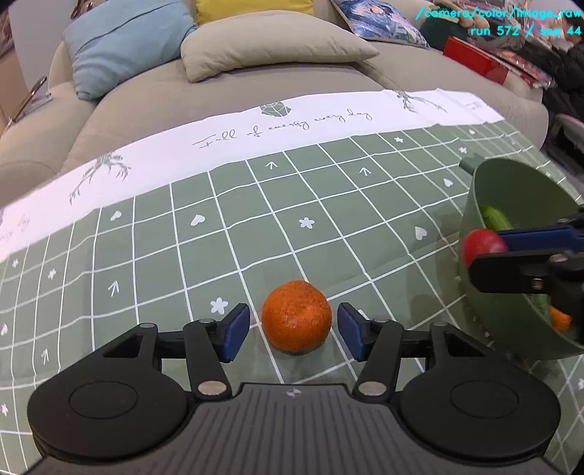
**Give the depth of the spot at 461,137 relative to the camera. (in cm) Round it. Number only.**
37

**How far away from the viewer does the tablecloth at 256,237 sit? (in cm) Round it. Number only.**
24

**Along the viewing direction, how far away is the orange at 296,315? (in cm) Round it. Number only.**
16

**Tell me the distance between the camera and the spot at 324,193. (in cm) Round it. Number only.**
28

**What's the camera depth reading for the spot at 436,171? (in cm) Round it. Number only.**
31

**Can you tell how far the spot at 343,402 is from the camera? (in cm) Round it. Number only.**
6

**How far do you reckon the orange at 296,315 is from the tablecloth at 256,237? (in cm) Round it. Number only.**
10

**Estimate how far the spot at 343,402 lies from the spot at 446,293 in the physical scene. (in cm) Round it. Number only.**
19

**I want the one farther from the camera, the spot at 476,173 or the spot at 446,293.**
spot at 446,293

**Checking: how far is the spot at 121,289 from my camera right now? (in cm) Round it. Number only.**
21

